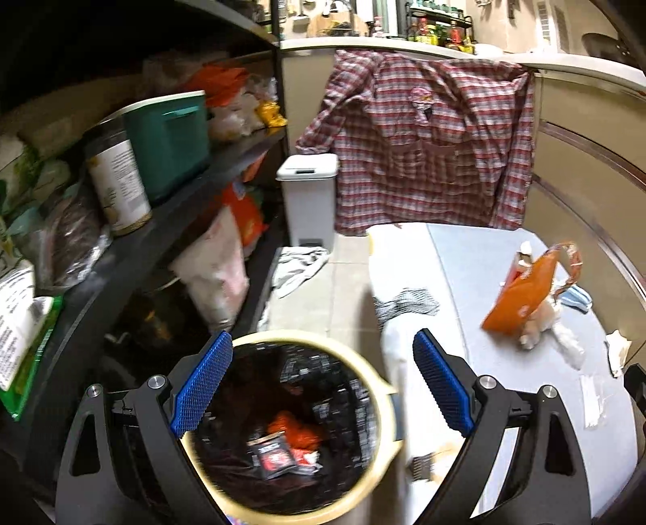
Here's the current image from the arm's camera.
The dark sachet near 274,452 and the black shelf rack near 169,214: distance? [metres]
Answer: 0.462 metres
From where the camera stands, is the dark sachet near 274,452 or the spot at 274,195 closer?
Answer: the dark sachet near 274,452
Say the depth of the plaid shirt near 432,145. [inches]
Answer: 31.3 inches
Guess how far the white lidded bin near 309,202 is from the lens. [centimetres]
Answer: 84.9 centimetres
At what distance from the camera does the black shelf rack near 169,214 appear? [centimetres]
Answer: 29.6 centimetres
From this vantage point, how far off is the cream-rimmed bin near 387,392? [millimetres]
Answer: 280 millimetres
